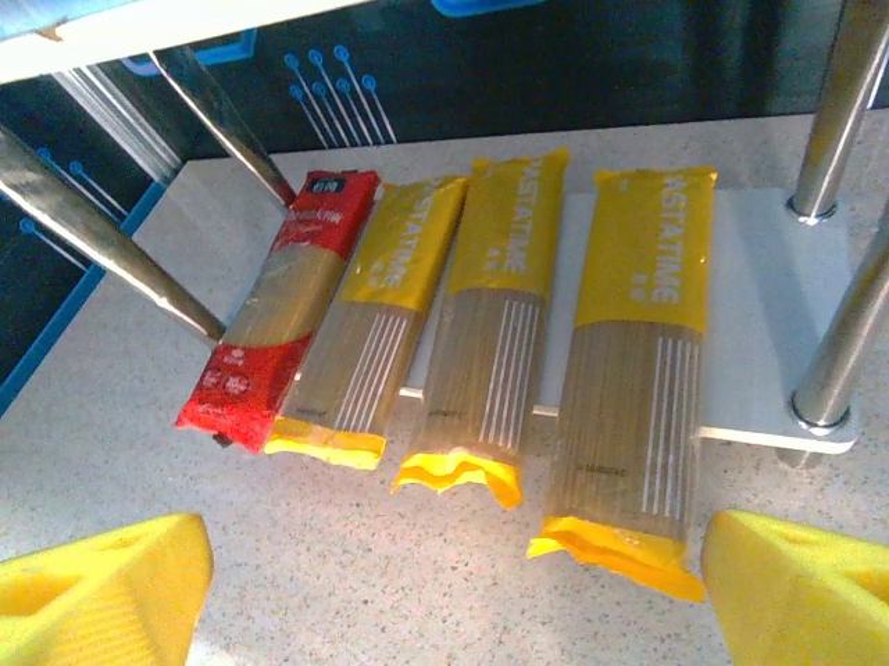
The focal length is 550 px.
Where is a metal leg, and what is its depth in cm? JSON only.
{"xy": [29, 183], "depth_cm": 34.0}
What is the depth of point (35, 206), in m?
0.348
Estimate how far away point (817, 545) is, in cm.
7.5
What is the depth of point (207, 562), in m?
0.092
